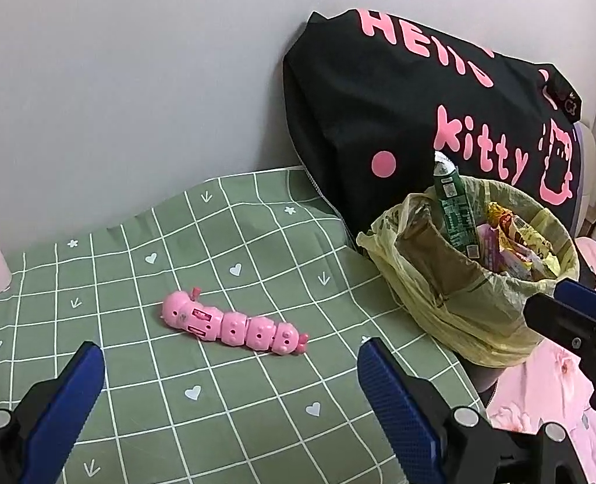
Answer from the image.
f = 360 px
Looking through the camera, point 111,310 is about 34.5 cm away.
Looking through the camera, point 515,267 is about 35.6 cm away.
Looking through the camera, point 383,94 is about 42.8 cm away.
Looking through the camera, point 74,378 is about 7.8 cm away.
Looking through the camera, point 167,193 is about 44.8 cm away.
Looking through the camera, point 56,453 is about 6.1 cm away.
